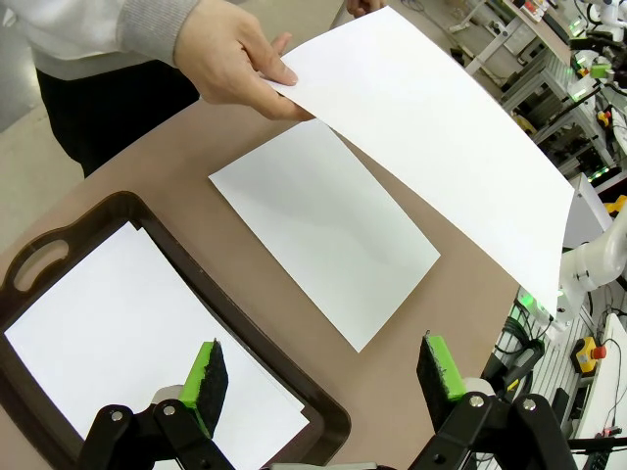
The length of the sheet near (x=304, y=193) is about 29.4 centimetres.
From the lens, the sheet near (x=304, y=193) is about 48.1 centimetres away.
